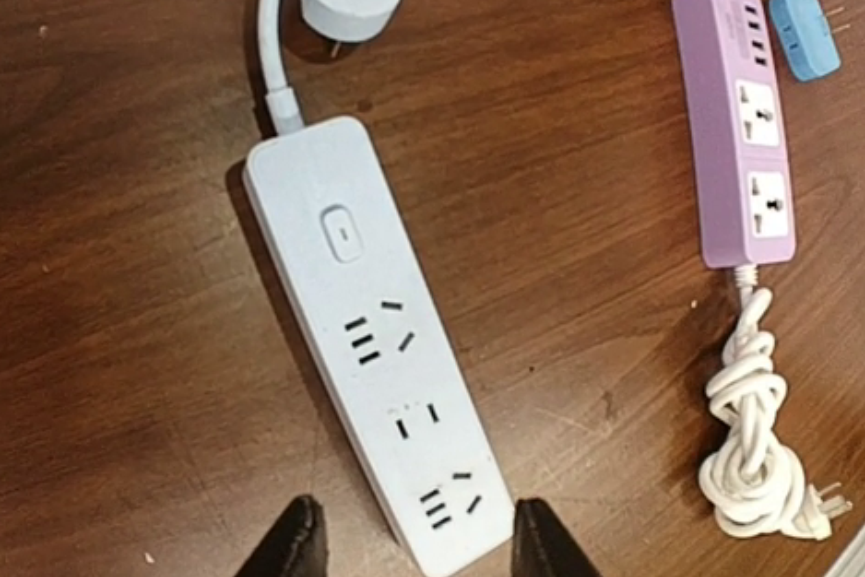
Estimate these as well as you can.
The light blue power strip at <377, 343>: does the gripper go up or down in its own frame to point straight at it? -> down
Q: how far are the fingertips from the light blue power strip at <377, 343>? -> approximately 0.114 metres
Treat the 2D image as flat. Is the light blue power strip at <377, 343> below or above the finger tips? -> above
